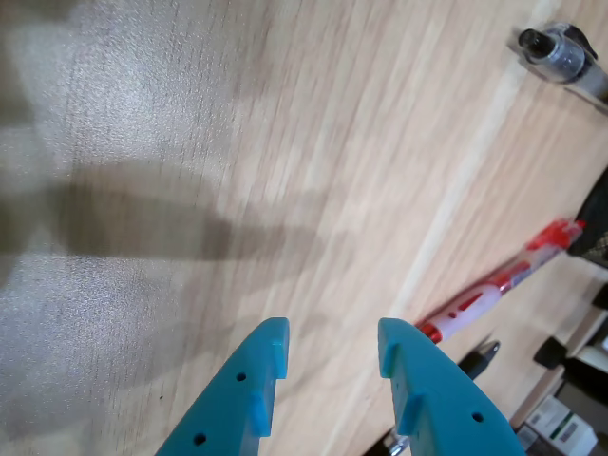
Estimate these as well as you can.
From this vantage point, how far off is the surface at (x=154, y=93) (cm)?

About 10.6cm

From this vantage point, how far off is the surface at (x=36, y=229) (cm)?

About 10.4cm

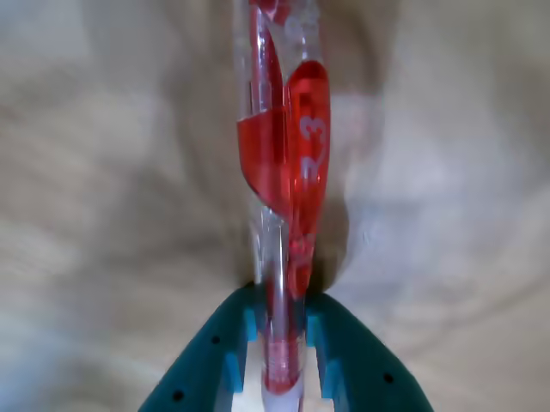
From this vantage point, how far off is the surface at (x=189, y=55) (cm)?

About 10.3cm

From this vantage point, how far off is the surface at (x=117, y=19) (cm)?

About 10.0cm

